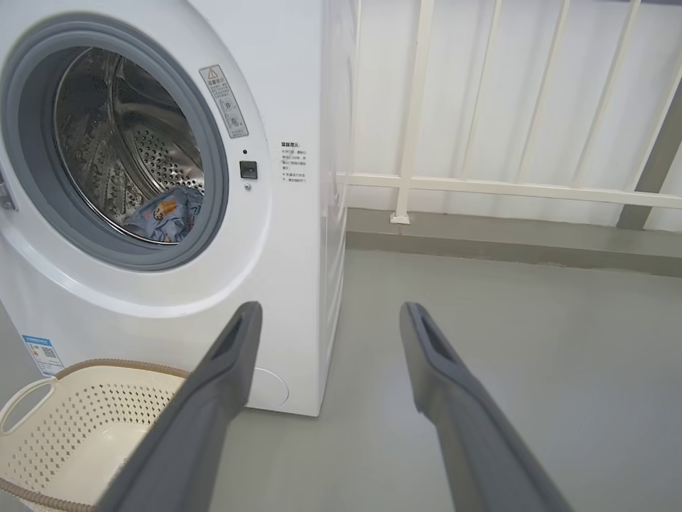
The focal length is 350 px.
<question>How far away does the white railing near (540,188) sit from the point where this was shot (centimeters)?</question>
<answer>115cm</answer>
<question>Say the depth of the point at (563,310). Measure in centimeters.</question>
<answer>94cm</answer>
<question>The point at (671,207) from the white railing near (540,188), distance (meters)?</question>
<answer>0.45m</answer>
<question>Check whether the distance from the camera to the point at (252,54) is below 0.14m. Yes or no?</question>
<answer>no</answer>
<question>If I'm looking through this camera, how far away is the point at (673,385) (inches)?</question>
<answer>28in</answer>
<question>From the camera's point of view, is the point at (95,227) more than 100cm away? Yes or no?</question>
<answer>no</answer>
